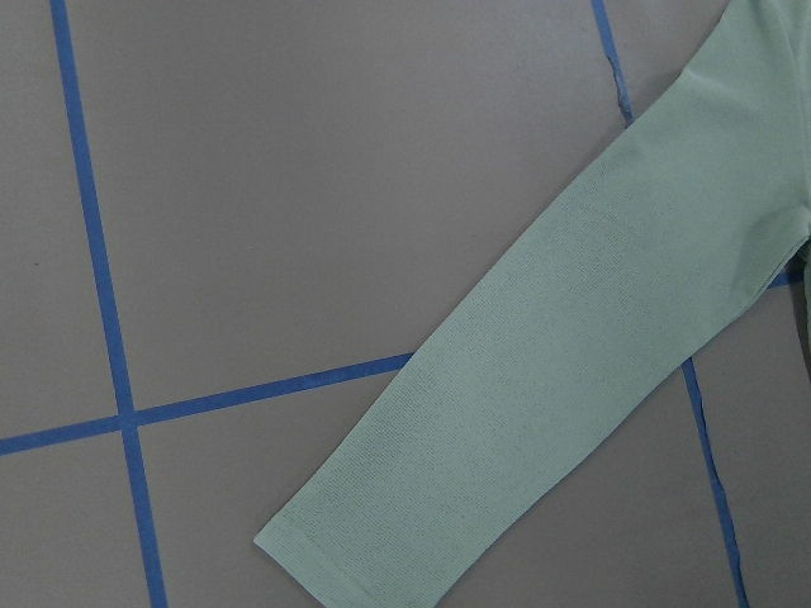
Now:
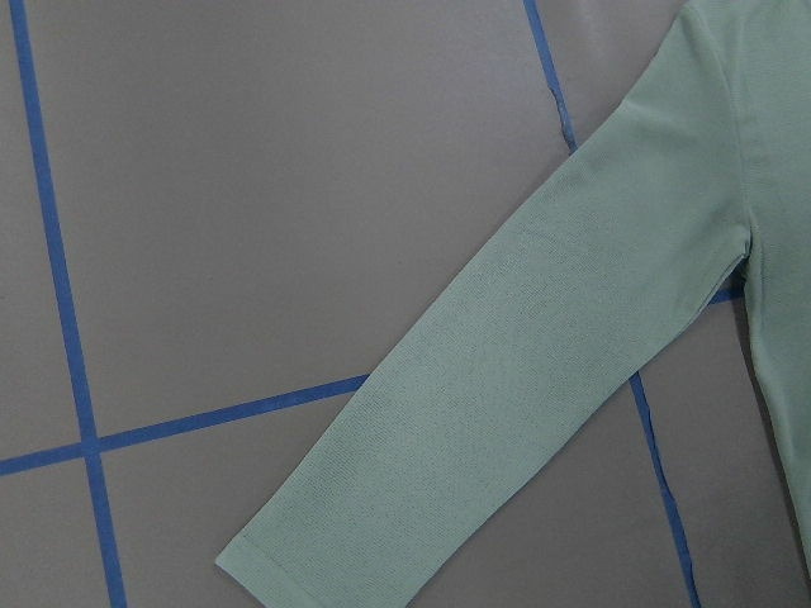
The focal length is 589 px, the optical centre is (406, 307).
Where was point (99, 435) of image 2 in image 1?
[136, 408]
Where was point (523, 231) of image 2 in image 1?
[576, 206]
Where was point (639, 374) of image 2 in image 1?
[692, 359]
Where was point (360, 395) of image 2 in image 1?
[404, 374]
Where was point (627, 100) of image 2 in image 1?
[688, 70]
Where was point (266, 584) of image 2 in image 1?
[305, 565]
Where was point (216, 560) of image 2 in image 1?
[254, 539]
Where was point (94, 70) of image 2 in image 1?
[131, 27]
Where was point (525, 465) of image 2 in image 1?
[572, 451]
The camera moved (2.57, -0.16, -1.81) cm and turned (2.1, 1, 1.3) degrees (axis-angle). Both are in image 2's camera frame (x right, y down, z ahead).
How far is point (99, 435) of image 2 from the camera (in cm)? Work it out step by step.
In image 1: (136, 408)
Lens distortion: small
Corrected for the turn = (136, 408) rotated by (-2.1, -1, -1.3) degrees = (124, 438)
Shift in x = 124 - 99 = 25 px
Pixels from centre = 124 - 406 = -282 px
Depth = (focal length * move right - pixels from centre * move ahead) / shift = (589 * 2.57 - (-282) * (-1.81)) / 25 = (1513.73 - 510.42) / 25 = 1003.31 / 25 = 40.1 cm
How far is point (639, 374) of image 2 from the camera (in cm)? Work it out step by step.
In image 1: (692, 359)
Lens distortion: small
Corrected for the turn = (692, 359) rotated by (-2.1, -1, -1.3) degrees = (682, 374)
Shift in x = 682 - 639 = 43 px
Pixels from centre = 682 - 406 = 276 px
Depth = (focal length * move right - pixels from centre * move ahead) / shift = (589 * 2.57 - 276 * (-1.81)) / 43 = (1513.73 - (-499.56)) / 43 = 2013.29 / 43 = 46.8 cm
